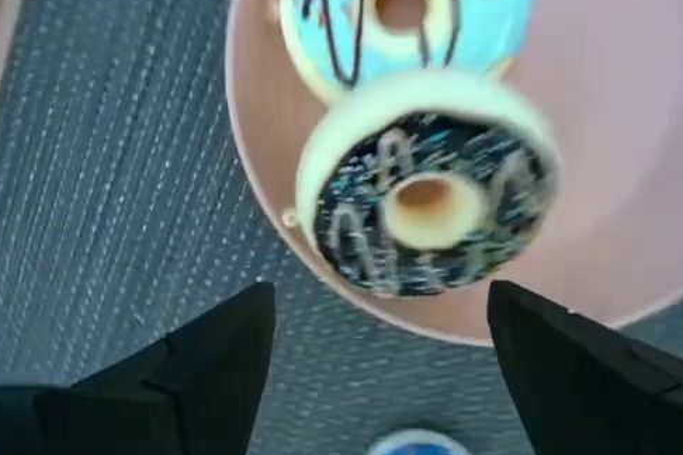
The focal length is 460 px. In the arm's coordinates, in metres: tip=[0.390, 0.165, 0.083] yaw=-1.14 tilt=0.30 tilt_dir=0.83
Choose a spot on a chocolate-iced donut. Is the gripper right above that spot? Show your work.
Chocolate-iced donut: at (426, 202)
Where the gripper would land: (390, 272)
Offset right in the image ≈ 0.011 m
Offset up in the image ≈ 0.024 m
Image right, in the arm's axes = (cos(yaw), sin(yaw)) = (cos(-1.14), sin(-1.14)) = (0.418, -0.909)
Image up, in the arm's axes = (-sin(yaw), cos(yaw)) = (0.909, 0.418)
Move = offset right · image right + offset up · image up = 0.011 · (0.418, -0.909) + 0.024 · (0.909, 0.418) = (0.026, 0.000) m
New position = tip + move = (0.390, 0.165) + (0.026, 0.000) = (0.416, 0.165) m
Length of the move = √(0.026² + 0.000²) = 0.026 m
Lined up (within 0.02 m)? 0.026 ≥ 0.02, so no
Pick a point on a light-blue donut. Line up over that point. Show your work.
Light-blue donut: at (404, 18)
Where the gripper would land: (390, 272)
Offset right in the image ≈ 0.004 m
Offset up in the image ≈ 0.082 m
Image right, in the arm's axes = (cos(yaw), sin(yaw)) = (cos(-1.14), sin(-1.14)) = (0.418, -0.909)
Image up, in the arm's axes = (-sin(yaw), cos(yaw)) = (0.909, 0.418)
Move = offset right · image right + offset up · image up = 0.004 · (0.418, -0.909) + 0.082 · (0.909, 0.418) = (0.076, 0.031) m
New position = tip + move = (0.390, 0.165) + (0.076, 0.031) = (0.466, 0.196) m
Length of the move = √(0.076² + 0.031²) = 0.082 m
Lined up before moving (within 0.02 m)? 0.082 ≥ 0.02, so no
